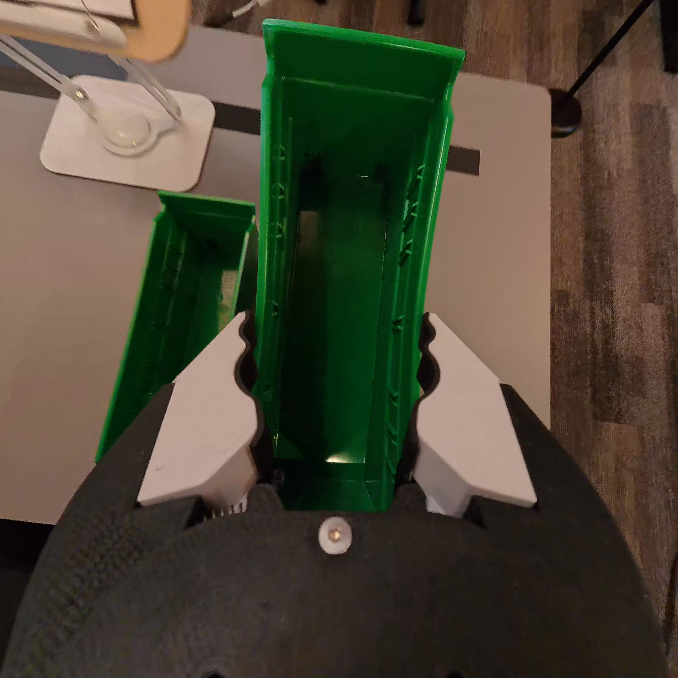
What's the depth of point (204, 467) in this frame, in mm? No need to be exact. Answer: 64mm
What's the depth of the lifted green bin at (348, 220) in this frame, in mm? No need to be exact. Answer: 238mm
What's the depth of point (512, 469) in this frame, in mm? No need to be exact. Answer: 64mm
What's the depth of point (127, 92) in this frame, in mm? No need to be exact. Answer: 436mm
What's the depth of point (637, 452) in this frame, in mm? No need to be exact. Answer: 1071mm
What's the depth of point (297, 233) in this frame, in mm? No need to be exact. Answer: 233mm
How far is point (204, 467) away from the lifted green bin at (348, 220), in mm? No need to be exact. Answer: 220mm
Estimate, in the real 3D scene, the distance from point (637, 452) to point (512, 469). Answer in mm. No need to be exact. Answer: 1534mm
